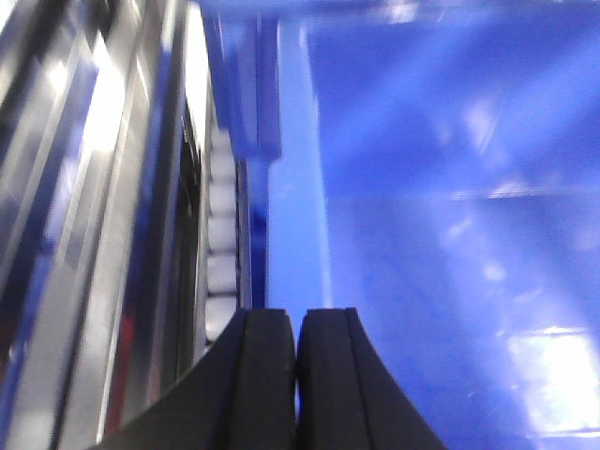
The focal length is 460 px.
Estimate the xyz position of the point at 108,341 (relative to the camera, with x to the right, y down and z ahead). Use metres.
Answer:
(-0.119, 0.093, 0.314)

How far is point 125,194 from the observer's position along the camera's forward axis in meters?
0.38

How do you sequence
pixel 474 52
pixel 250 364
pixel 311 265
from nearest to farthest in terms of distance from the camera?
pixel 250 364 < pixel 311 265 < pixel 474 52

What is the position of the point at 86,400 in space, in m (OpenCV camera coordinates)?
(-0.123, 0.122, 0.288)

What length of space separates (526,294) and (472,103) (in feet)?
0.47

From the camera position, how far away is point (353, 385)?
8.4 centimetres

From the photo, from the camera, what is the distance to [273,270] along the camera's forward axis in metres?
0.18

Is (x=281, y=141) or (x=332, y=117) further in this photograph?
(x=332, y=117)

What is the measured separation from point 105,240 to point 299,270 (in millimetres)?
231

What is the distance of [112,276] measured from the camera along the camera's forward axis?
343 millimetres

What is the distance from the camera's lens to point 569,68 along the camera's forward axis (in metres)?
0.29

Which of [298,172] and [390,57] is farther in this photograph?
[390,57]

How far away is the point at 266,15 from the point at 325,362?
226 millimetres

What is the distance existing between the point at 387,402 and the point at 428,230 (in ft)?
1.00

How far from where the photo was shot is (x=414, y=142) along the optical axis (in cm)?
34.2

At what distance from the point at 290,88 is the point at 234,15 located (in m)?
0.06

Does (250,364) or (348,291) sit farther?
(348,291)

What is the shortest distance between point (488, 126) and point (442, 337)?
15.3cm

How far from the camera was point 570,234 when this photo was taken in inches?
14.41

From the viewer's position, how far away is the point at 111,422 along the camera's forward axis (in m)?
0.29

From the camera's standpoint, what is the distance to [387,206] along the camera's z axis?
0.38 metres

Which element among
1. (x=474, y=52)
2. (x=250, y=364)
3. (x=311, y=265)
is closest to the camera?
(x=250, y=364)

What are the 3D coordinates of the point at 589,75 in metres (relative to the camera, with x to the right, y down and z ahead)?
(0.186, -0.079, 0.284)
